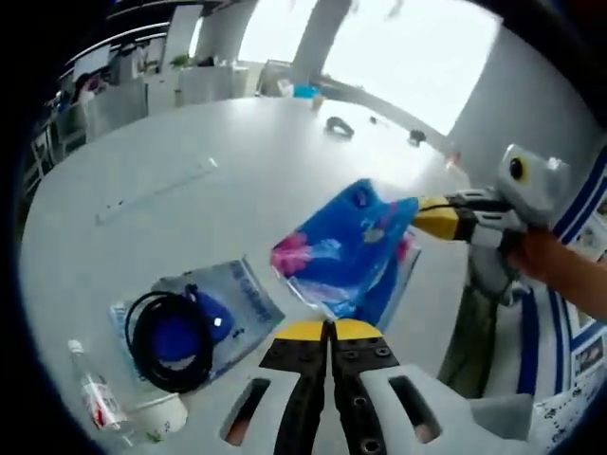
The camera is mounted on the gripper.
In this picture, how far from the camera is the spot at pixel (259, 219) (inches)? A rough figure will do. 13 in
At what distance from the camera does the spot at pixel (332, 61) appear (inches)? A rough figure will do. 73 in
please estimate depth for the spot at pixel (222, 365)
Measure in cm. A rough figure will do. 16 cm
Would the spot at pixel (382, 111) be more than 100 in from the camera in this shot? no
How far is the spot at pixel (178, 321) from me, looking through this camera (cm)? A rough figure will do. 17 cm
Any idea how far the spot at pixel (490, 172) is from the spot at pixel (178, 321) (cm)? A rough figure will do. 233 cm
